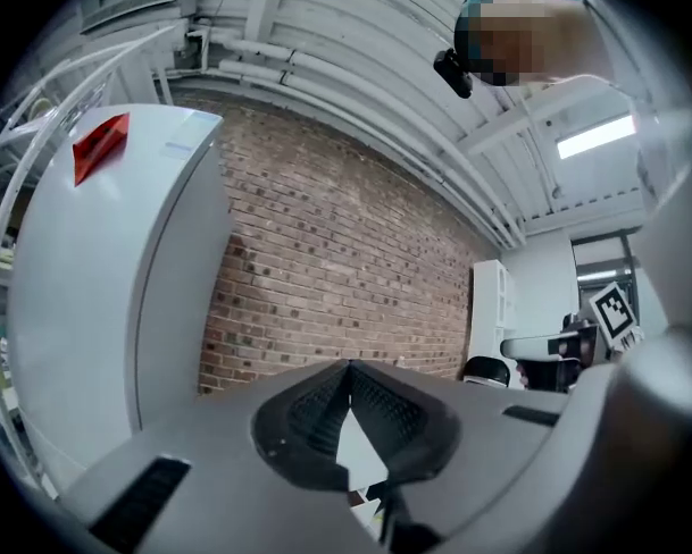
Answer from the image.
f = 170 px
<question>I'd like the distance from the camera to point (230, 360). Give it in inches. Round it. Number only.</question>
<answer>26</answer>
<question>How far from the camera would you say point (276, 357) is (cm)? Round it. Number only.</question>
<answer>77</answer>
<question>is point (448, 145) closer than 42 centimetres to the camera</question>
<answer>No.</answer>
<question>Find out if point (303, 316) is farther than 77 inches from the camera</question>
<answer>No.</answer>
